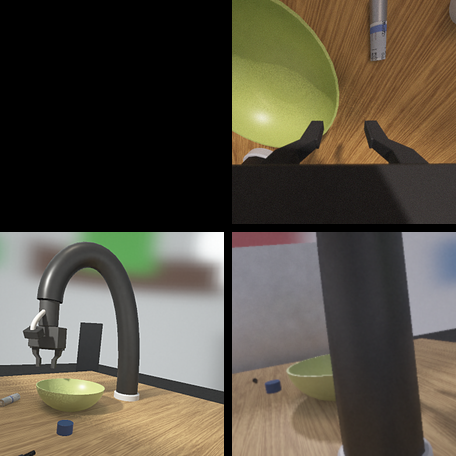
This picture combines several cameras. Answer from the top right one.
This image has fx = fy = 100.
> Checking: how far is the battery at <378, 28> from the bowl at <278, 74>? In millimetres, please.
165
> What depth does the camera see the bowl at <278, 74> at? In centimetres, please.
17.6
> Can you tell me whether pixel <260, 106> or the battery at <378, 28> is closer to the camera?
battery at <378, 28>
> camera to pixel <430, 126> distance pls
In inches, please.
8.5
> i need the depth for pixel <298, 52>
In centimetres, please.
15.6
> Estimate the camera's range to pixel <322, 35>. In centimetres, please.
15.2
